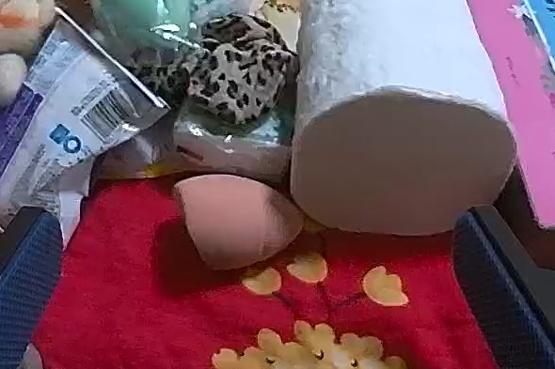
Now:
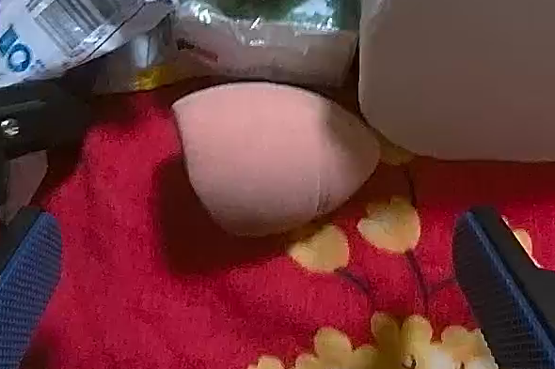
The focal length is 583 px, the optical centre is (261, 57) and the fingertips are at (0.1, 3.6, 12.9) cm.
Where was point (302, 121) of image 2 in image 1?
[256, 200]
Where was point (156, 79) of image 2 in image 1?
[159, 171]
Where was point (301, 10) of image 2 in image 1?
[257, 132]
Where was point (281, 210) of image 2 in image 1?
[241, 254]
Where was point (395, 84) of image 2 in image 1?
[312, 180]
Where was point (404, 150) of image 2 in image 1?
[319, 223]
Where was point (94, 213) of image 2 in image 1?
[113, 254]
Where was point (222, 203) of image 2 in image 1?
[207, 248]
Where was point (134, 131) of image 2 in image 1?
[144, 203]
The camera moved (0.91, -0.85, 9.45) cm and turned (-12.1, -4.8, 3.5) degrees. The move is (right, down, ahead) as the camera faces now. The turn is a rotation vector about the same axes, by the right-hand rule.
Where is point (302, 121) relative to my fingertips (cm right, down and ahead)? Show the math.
In image 1: (256, 200)
Lens distortion: too large to triangulate
Depth by eye ≈ 13.9 cm
Right of the camera = (x - centre x) * depth / focal length = (302 - 261) * 13.9 / 583 = 1.0 cm
Down from the camera = (y - centre y) * depth / focal length = (121 - 57) * 13.9 / 583 = 1.5 cm
Offset = (right, down, depth) - fingertips = (1.0, 1.5, 13.9) - (0.1, 3.6, 12.9) = (0.9, -2.1, 1.0) cm
Would the fingertips close on that exact spot? maybe
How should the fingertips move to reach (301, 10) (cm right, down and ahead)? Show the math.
In image 1: (257, 132)
Lens distortion: small
With the camera's turn undone = (257, 132) rotated by (12.1, 4.8, -3.5) degrees = (307, 7)
Shift in x = 307 - 301 = 6 px, too small to triangulate
Depth by eye ≈ 15.7 cm
Right of the camera = (x - centre x) * depth / focal length = (301 - 261) * 15.7 / 583 = 1.1 cm
Down from the camera = (y - centre y) * depth / focal length = (10 - 57) * 15.7 / 583 = -1.3 cm
Offset = (right, down, depth) - fingertips = (1.1, -1.3, 15.7) - (0.1, 3.6, 12.9) = (1.0, -4.9, 2.8) cm
Would the fingertips close on that exact spot? no
